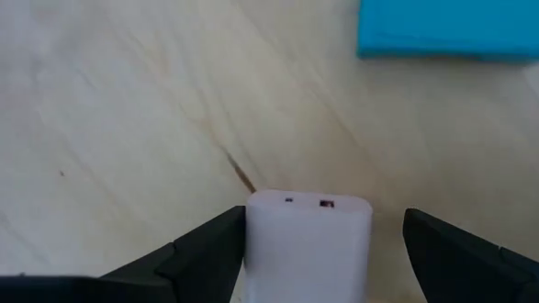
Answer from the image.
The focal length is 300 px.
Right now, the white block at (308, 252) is 1.7 cm from the gripper tips.
